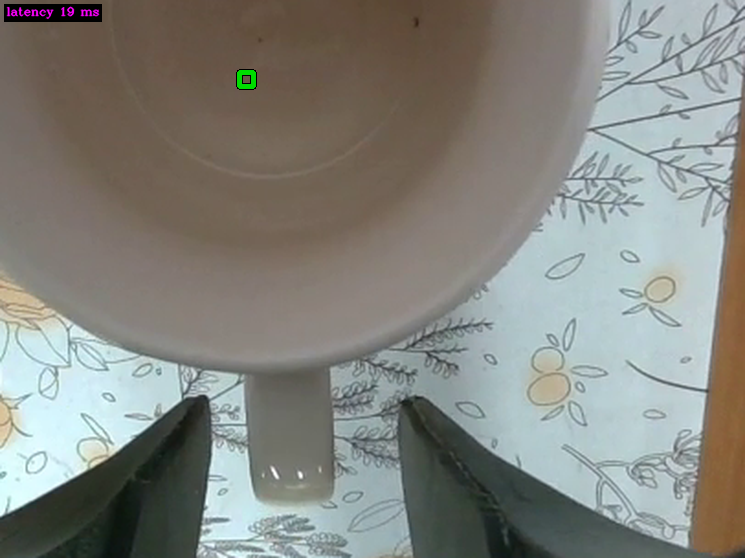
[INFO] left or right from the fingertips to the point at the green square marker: left
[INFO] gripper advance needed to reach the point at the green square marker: 3.7 cm
